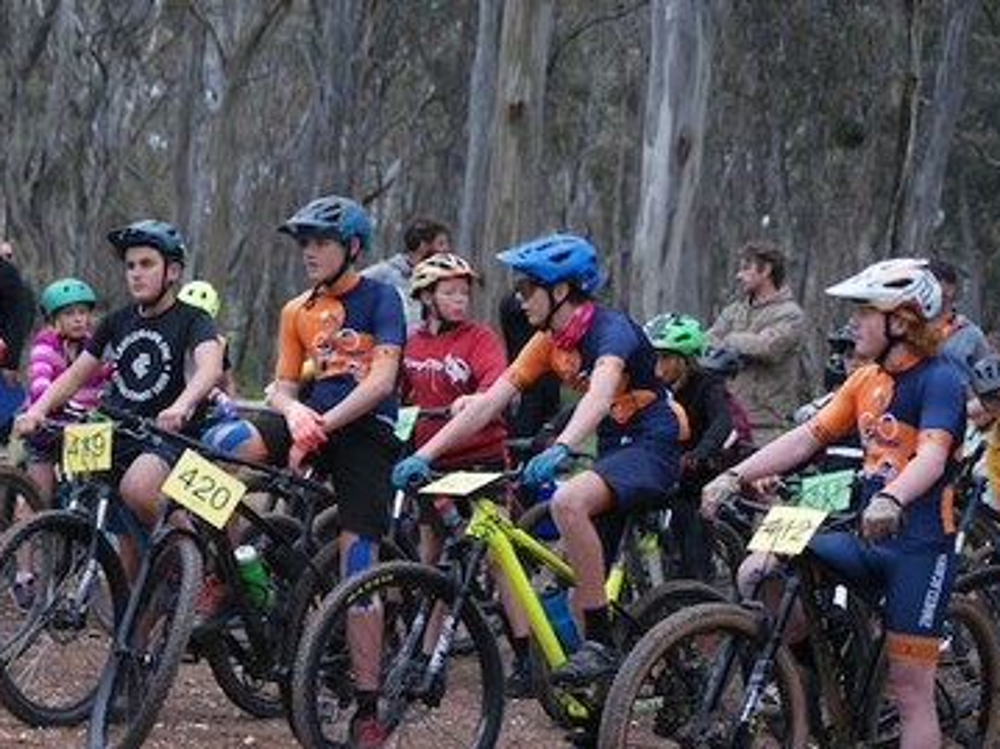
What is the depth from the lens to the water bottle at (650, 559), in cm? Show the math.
Edge pixels: (647, 525), (653, 588)
True size across the view ≈ 23.0 cm
Size in pixels = sqrt((653 - 647)^2 + (588 - 525)^2) = 63 px
Focal length ≈ 3900 px
Distance from the camera = focal length * true size / size in pixels = 3900 * 23.0 / 63 = 1423.8 cm
